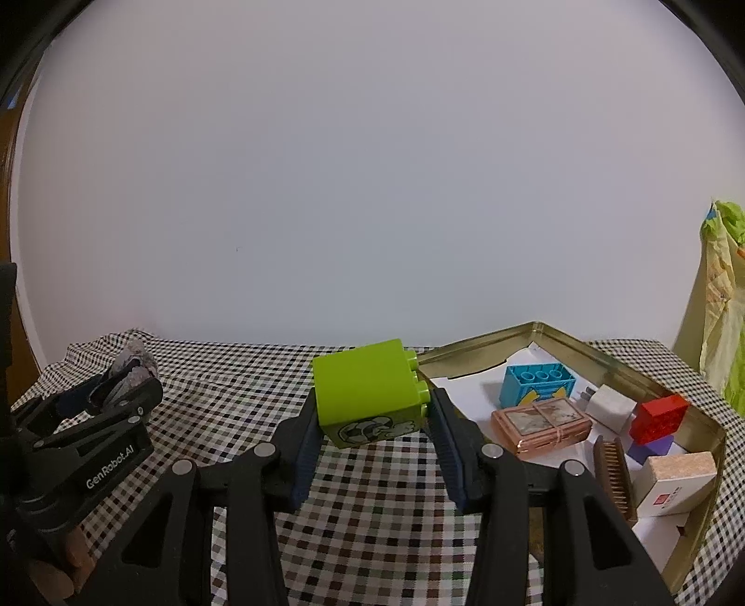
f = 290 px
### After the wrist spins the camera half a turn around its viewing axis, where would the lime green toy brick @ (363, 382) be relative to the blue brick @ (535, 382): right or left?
right

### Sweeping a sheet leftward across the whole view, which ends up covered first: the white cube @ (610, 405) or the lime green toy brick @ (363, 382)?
the white cube

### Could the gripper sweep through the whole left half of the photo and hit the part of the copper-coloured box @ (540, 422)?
no

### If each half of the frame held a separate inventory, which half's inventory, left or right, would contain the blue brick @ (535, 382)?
right

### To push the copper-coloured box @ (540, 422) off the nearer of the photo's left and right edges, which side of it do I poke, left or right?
left

